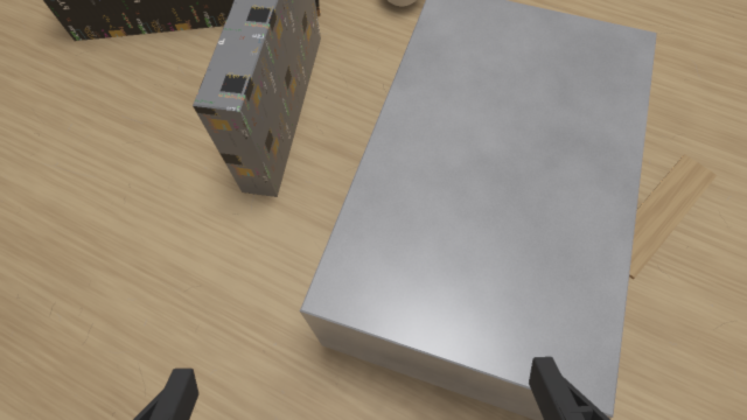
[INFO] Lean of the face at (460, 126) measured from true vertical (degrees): 90 degrees
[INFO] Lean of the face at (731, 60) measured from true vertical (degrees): 90 degrees
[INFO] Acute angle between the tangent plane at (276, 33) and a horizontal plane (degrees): 90 degrees
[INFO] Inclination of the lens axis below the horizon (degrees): 64 degrees
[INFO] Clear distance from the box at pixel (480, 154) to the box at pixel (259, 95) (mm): 70 mm
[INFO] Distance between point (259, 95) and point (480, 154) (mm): 135 mm
